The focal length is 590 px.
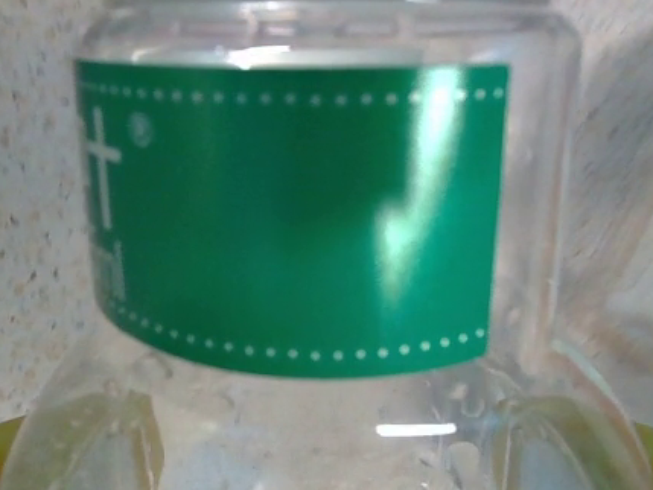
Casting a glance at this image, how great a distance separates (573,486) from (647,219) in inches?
7.82

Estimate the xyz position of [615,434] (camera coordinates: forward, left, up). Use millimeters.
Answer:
(79, -38, -25)

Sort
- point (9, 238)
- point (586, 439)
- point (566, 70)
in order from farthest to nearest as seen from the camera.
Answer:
point (566, 70)
point (9, 238)
point (586, 439)

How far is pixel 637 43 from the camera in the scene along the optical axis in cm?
24.5

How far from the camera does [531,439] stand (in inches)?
3.20

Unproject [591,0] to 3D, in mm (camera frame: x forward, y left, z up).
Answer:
(245, -113, 104)

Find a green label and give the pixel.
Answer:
[289,219]

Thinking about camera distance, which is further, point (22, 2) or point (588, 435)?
point (22, 2)

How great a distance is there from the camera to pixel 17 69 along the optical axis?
22.2 centimetres

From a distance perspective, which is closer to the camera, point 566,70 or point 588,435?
point 588,435

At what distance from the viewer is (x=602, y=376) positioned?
22.8 centimetres

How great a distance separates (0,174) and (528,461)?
0.210m

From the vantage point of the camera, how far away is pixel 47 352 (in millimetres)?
213

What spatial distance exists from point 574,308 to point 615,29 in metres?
0.119

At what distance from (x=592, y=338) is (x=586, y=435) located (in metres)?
0.164

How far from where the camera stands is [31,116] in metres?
0.221

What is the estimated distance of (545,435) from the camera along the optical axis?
0.260 feet

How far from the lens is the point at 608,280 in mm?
232
